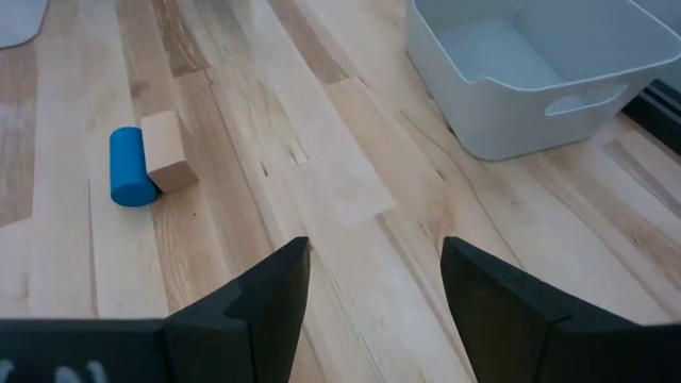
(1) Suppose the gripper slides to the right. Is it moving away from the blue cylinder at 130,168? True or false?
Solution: True
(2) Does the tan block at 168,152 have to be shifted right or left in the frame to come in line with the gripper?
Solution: Right
